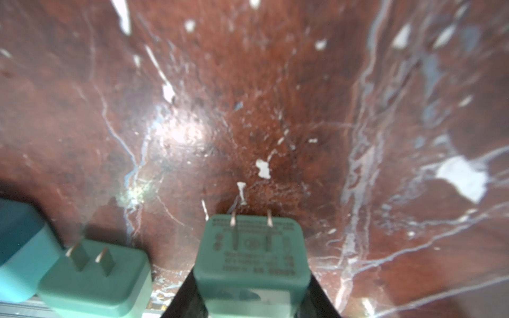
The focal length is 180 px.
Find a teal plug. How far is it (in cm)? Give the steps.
Location: (251, 270)
Edges: (195, 264), (307, 264)
Span in pixels = 307 - 195 = 112 px
Real span ≈ 4.0 cm
Depth = focal length · real span / span in pixels = 180 · 4.0 / 112 = 6.4 cm
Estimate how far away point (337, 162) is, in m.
0.066
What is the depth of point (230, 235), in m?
0.070
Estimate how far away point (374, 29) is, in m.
0.045
